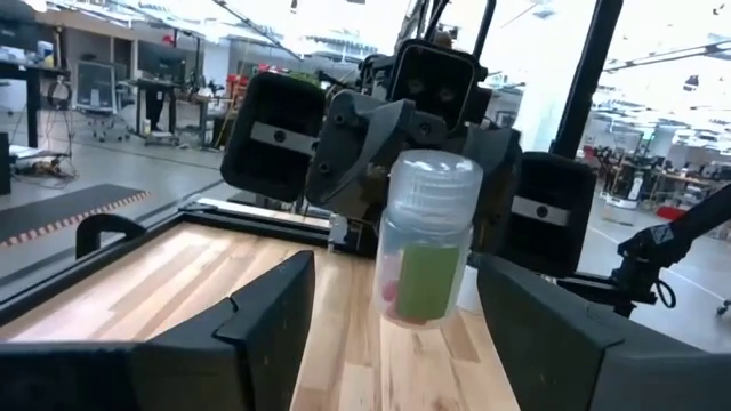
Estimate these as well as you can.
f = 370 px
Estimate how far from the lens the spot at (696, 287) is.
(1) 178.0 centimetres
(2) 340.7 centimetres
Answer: (2) 340.7 centimetres
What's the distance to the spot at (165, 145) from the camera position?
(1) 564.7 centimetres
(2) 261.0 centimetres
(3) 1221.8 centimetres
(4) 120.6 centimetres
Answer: (1) 564.7 centimetres
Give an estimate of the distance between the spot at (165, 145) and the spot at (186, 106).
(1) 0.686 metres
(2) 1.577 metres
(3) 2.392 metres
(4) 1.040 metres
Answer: (1) 0.686 metres
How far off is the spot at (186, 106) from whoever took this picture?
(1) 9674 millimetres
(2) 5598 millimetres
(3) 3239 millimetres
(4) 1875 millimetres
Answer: (2) 5598 millimetres
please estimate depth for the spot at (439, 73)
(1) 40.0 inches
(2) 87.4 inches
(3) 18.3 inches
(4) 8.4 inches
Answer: (4) 8.4 inches
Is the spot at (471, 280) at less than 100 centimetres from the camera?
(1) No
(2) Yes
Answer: (2) Yes
